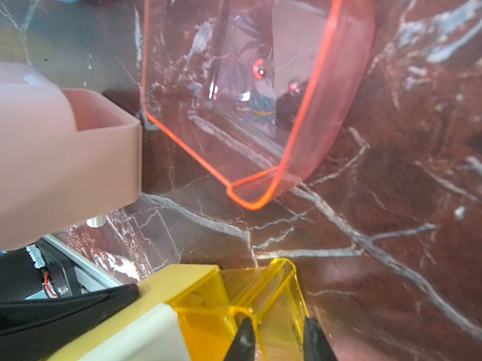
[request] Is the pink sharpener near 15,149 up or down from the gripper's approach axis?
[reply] up
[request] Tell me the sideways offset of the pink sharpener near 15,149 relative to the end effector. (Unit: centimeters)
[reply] left: 10.2
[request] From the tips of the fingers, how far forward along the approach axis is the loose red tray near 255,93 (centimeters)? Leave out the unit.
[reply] 3.6
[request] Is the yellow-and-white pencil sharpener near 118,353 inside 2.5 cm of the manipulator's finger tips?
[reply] no
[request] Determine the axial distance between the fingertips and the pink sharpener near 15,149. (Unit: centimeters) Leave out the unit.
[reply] 2.6
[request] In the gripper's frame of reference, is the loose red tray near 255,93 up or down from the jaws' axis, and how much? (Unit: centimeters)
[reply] up: 7.9
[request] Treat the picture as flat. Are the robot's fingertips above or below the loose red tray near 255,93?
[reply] below
